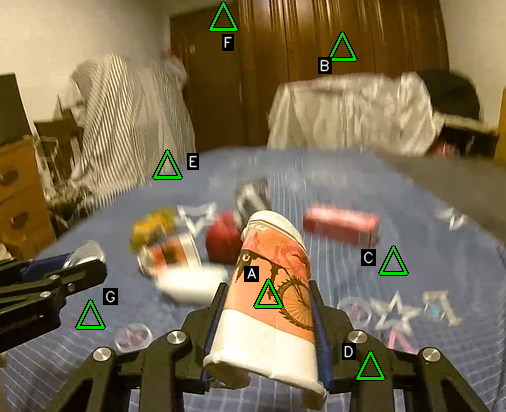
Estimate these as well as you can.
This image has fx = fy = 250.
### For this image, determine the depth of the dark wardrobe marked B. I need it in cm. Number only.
166.2

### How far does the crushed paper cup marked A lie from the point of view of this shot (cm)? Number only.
9.4

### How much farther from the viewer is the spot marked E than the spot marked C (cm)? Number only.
135.8

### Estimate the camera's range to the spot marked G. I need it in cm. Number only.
23.4

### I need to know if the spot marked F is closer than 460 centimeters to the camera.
yes

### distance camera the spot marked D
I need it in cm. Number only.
5.7

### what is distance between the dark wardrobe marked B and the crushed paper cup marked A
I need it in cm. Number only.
216.6

